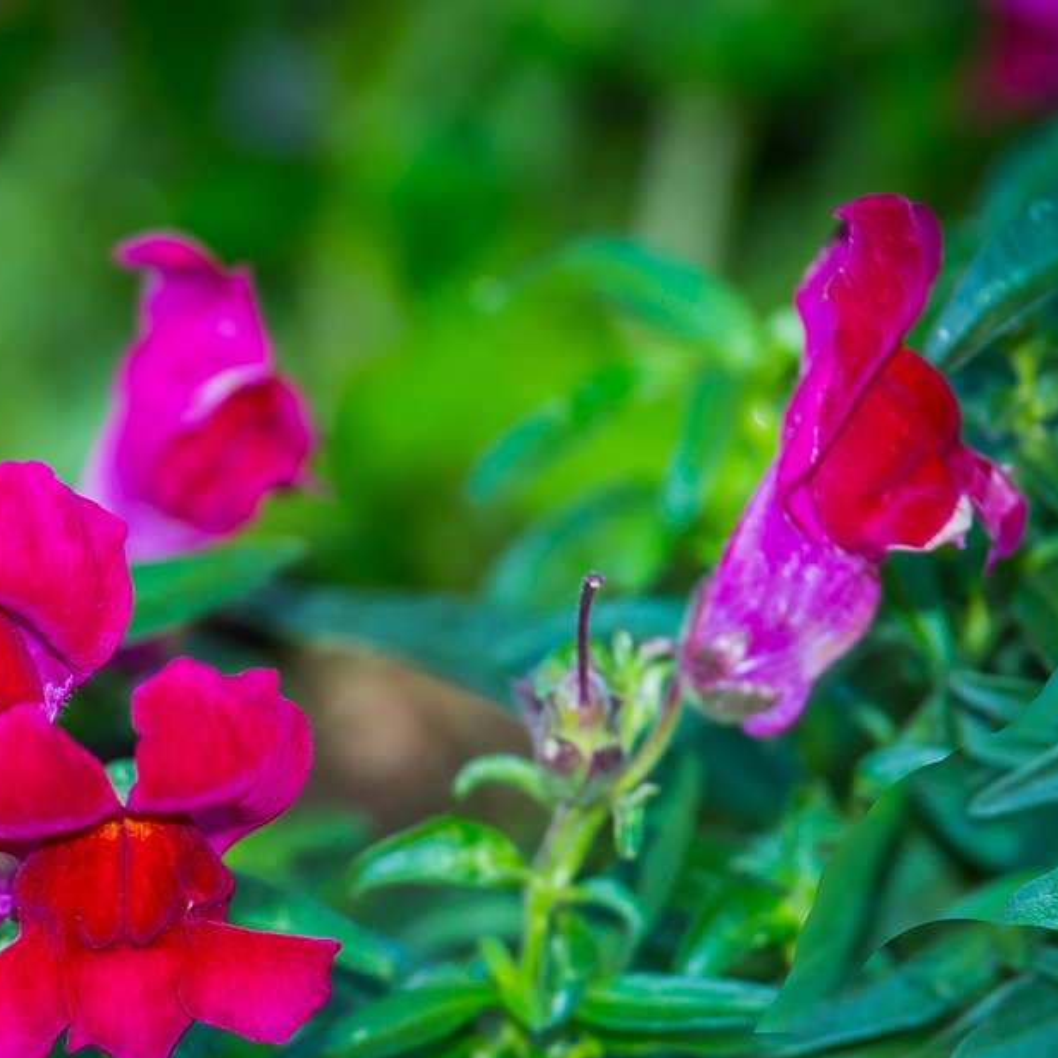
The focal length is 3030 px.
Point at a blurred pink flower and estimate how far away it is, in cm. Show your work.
Location: (844, 480)
Edge pixels: (756, 735), (931, 212)
Apparent size = sqrt((931 - 756)^2 + (735 - 212)^2) = 552 px
Actual size ≈ 3.4 cm
Depth = focal length * actual size / apparent size = 3030 * 3.4 / 552 = 18.7 cm
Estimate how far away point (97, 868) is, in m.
0.179
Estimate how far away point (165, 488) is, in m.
0.231
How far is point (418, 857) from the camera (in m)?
0.194
